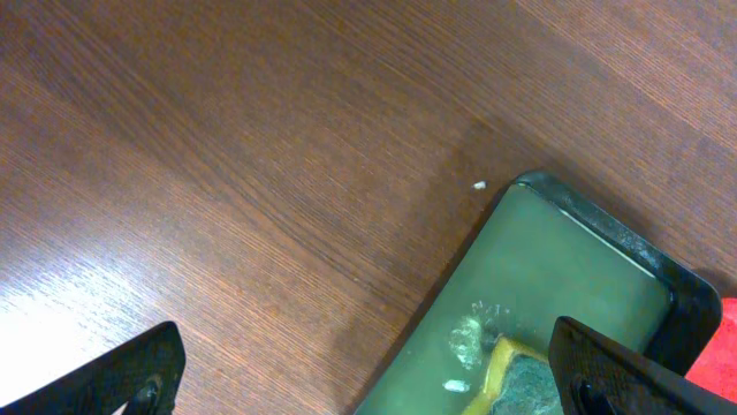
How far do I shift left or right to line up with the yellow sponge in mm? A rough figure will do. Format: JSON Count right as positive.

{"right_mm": 109}

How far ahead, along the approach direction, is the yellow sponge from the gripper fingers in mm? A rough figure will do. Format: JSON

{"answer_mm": 143}

